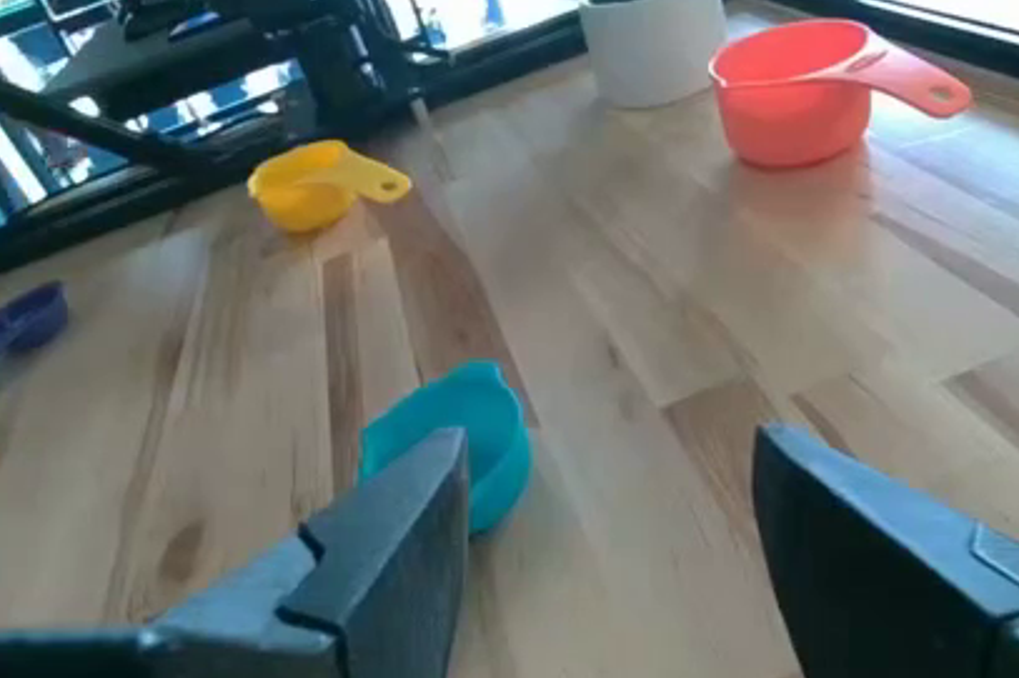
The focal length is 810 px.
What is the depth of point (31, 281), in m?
0.649
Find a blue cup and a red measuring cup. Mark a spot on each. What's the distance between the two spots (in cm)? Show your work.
Blue cup: pixel (469, 401), depth ≈ 30.3 cm
Red measuring cup: pixel (809, 103), depth ≈ 40.7 cm
Difference across the image ≈ 21.4 cm
Depth difference = 40.7 - 30.3 = 10.4 cm
Total distance = sqrt(difference across the image^2 + depth difference^2) = sqrt(21.4^2 + 10.4^2) = 23.8 cm
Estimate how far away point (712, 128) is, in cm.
51.2
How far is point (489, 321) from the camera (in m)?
0.402
